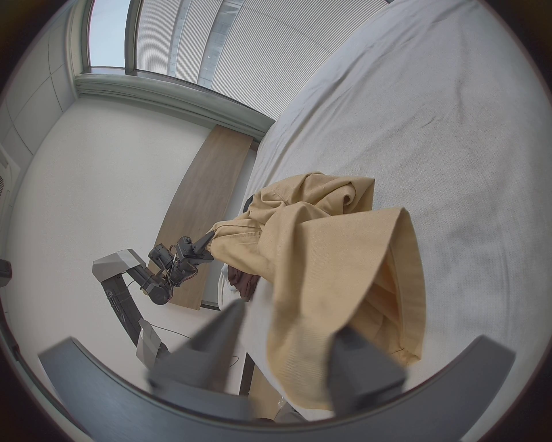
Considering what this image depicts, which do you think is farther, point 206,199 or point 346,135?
point 206,199

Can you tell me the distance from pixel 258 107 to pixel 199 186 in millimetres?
849

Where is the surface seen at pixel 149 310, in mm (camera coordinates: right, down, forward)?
(-838, 590, 715)

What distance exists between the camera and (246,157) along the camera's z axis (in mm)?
1313

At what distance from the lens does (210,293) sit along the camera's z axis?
0.877m

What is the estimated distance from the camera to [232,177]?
3.757ft

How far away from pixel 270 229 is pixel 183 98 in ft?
4.925

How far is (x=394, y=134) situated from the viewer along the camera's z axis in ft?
0.583

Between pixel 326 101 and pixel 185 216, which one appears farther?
pixel 185 216

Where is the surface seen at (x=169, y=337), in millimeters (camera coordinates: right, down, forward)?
(-717, 777, 712)

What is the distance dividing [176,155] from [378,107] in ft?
4.473

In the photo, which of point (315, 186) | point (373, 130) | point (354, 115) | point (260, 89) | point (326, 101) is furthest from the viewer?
point (260, 89)

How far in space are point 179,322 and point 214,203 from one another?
2.861 feet

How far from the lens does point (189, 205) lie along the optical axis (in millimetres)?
954

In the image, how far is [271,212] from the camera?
16.7 cm

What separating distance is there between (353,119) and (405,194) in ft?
0.761

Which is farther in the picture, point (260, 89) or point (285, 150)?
point (260, 89)

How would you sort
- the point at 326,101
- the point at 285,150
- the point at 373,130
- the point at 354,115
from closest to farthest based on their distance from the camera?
1. the point at 373,130
2. the point at 354,115
3. the point at 326,101
4. the point at 285,150

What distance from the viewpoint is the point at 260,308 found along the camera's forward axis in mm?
376

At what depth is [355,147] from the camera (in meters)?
0.255

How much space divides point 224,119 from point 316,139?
3.723ft

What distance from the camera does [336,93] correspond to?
1.208 ft

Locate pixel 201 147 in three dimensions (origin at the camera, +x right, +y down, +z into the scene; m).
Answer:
(-0.626, -0.619, 1.094)
